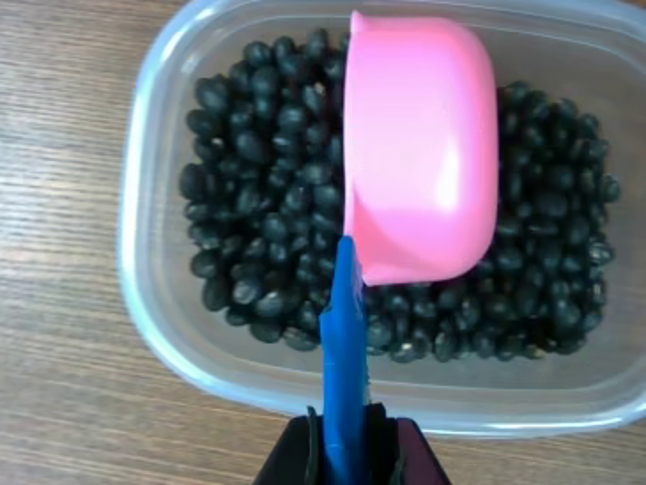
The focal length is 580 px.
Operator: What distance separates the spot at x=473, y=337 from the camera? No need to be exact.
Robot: 183 millimetres
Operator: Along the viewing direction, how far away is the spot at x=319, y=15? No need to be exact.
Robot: 158 millimetres
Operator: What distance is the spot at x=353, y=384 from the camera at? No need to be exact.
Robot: 83 millimetres
